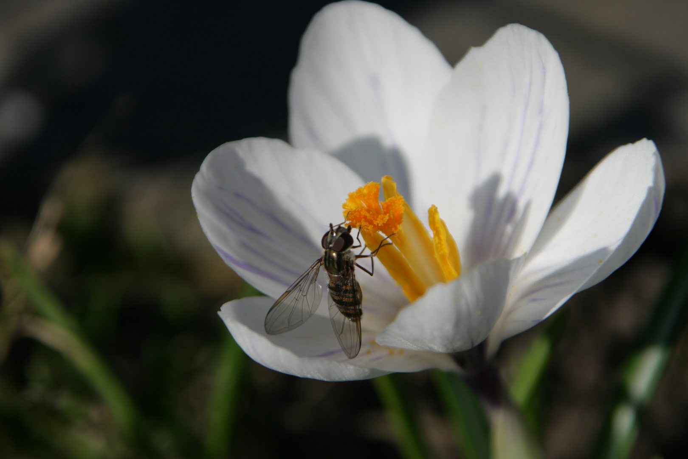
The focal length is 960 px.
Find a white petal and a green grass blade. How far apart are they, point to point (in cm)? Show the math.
White petal: at (499, 144), depth ≈ 9.9 cm
Green grass blade: at (86, 368), depth ≈ 11.5 cm
Gap across the image ≈ 5.3 cm
Depth gap = 11.5 - 9.9 = 1.6 cm
Distance = sqrt(gap across the image^2 + depth gap^2) = sqrt(5.3^2 + 1.6^2) = 5.5 cm
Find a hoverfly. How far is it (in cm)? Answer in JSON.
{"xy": [336, 289], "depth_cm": 9.4}
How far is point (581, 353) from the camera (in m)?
0.136
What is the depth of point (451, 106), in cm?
9.9
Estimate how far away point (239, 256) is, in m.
0.094
